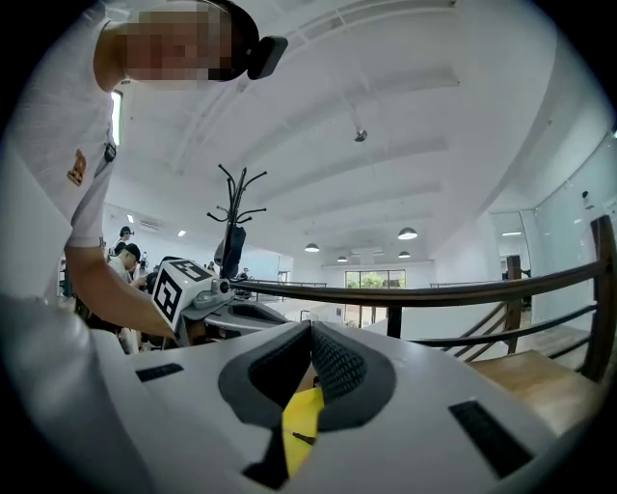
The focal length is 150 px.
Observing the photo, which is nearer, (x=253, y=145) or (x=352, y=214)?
(x=253, y=145)

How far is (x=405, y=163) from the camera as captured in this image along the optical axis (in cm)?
305.5

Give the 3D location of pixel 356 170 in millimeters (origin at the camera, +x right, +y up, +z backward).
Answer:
(1226, 2122, -3576)

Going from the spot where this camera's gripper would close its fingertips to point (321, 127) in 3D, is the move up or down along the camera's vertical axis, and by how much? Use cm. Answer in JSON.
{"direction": "up", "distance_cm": 251.0}

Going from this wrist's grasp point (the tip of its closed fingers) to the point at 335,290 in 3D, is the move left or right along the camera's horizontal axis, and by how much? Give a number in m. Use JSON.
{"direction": "right", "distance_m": 0.135}

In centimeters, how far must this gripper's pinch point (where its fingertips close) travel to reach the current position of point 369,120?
347.3

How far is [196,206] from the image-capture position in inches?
191.21

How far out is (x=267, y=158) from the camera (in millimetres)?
3276

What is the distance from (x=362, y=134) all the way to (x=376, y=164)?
1.904 m

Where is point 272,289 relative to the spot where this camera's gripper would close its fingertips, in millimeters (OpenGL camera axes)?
(-271, -245, -908)

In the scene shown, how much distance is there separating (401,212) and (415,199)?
0.969 meters

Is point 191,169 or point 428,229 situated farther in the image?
point 428,229

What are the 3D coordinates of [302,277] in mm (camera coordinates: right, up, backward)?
(-464, -1546, -7739)

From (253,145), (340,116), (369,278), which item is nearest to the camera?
(340,116)

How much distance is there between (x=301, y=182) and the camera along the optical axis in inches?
167.04

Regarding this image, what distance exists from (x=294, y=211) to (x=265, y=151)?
2.964m

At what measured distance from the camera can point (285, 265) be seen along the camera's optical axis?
25.590 feet

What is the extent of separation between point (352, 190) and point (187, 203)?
618.1cm

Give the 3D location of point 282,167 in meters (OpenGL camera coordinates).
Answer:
(-0.752, 2.192, -3.597)

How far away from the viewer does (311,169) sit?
3.687m

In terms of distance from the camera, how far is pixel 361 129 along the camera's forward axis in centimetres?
174.2

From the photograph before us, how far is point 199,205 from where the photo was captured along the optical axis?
4774mm

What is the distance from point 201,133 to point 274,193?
2.858 meters

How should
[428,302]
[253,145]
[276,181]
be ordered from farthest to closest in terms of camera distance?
[276,181] → [253,145] → [428,302]

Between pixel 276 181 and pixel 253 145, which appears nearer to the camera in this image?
pixel 253 145

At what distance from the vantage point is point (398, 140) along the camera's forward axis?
8.159ft

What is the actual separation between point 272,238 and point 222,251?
6.497m
